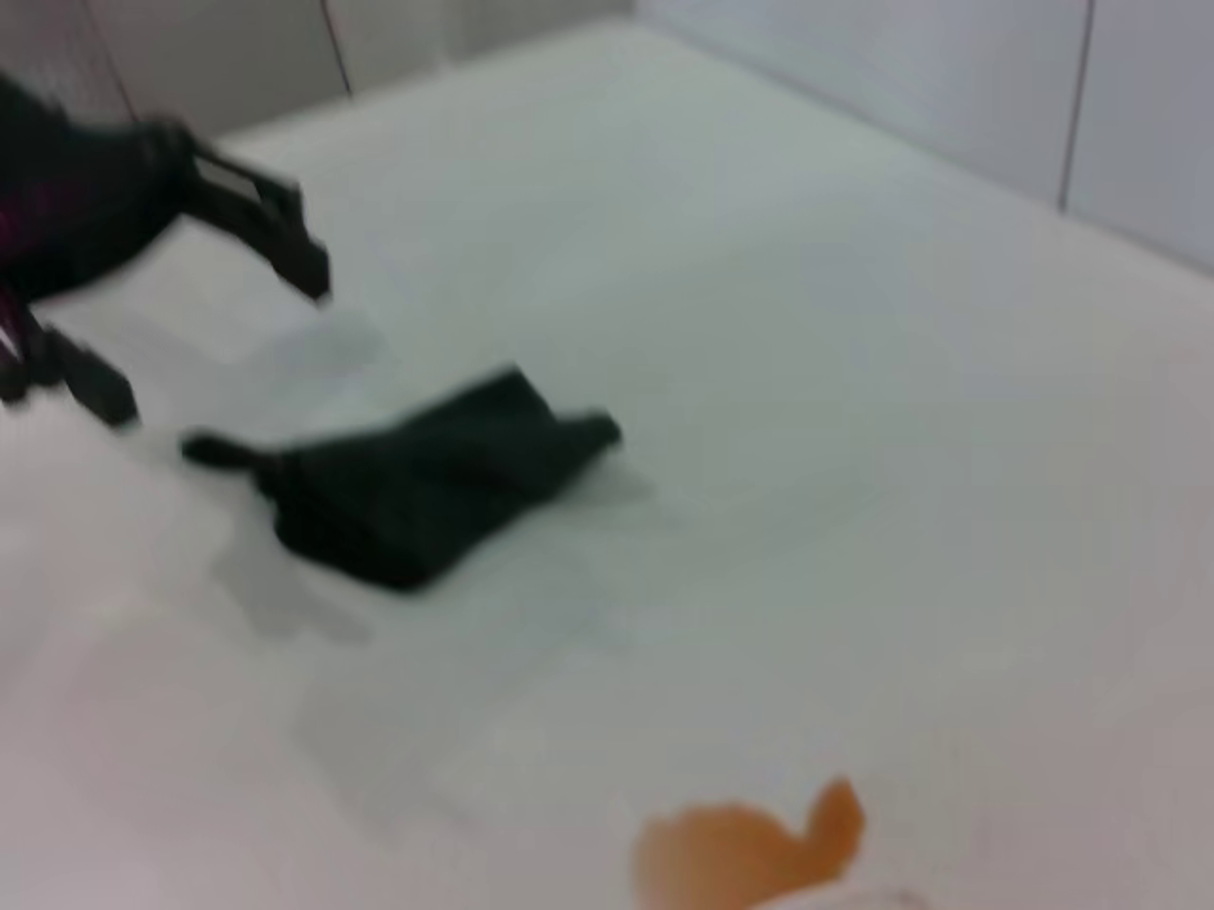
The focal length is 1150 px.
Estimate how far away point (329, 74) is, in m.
2.039
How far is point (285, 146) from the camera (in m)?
0.699
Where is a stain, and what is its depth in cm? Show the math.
Pixel: (717, 857)
Endpoints: (634, 875), (861, 831)
Apparent span = sqrt((861 - 634)^2 + (875 - 831)^2) = 231 px
Actual span: about 6.2 cm
Depth = focal length * actual span / apparent span = 1150 * 6.2 / 231 = 30.9 cm
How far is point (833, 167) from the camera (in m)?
0.609
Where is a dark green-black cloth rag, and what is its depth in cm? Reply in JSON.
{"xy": [389, 503], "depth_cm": 41.5}
